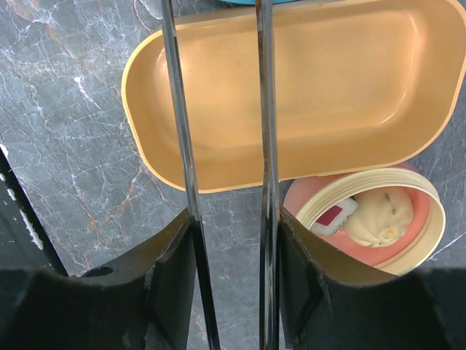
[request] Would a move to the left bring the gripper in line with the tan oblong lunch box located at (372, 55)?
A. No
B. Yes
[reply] A.
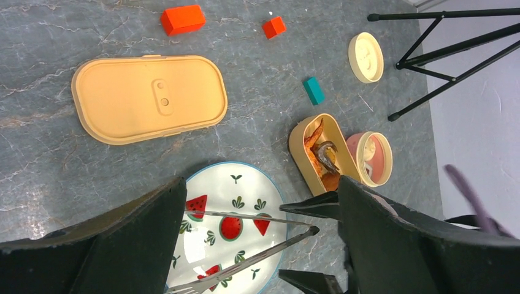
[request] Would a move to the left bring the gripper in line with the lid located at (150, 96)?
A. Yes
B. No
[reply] A.
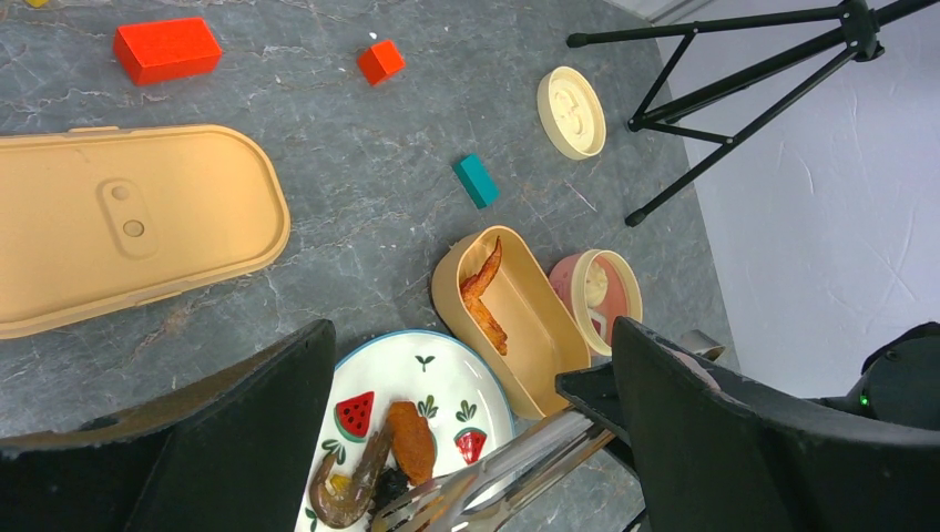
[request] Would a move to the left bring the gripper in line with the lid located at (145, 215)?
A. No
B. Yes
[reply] B.
